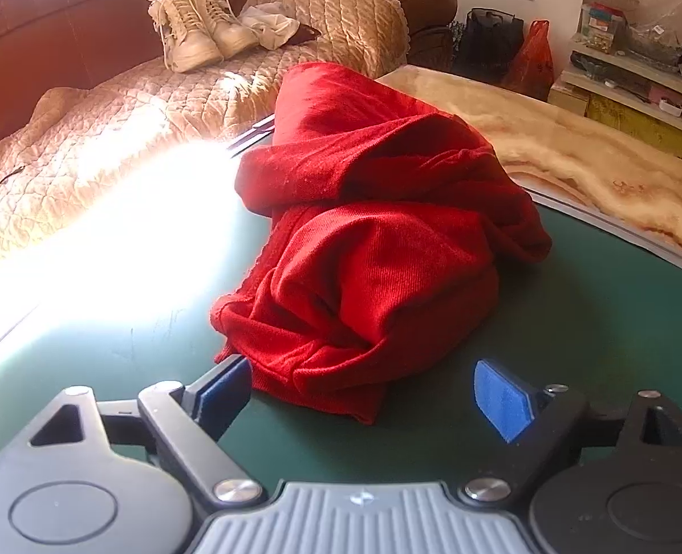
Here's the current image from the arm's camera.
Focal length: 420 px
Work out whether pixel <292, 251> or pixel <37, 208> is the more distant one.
Pixel <37, 208> is the farther one.

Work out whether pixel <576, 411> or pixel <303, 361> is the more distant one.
Pixel <303, 361> is the farther one.

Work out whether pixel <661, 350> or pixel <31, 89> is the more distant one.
Pixel <31, 89> is the farther one.

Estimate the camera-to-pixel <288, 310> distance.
Close to 206 mm.

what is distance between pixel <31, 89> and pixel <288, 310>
The distance is about 1056 mm.

